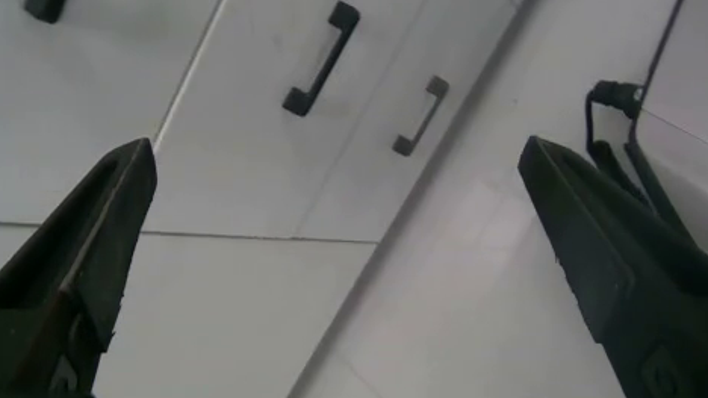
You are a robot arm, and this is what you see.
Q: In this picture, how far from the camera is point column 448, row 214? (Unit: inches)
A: 32.2 inches.
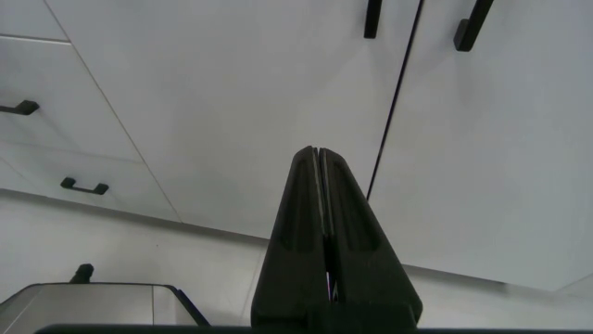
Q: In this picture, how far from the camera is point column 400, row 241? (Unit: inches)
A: 23.7 inches.
